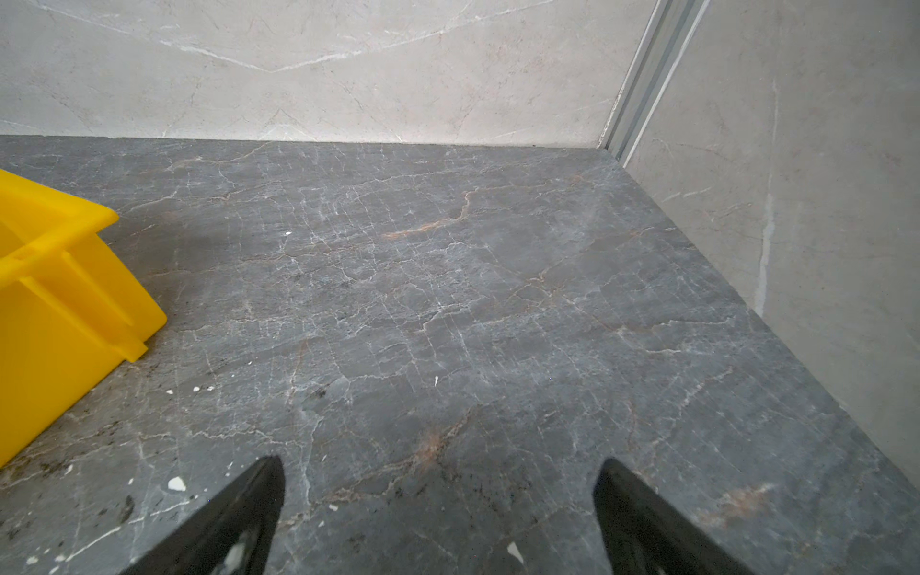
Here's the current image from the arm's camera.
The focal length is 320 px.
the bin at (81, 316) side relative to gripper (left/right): left
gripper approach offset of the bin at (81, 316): 7 cm
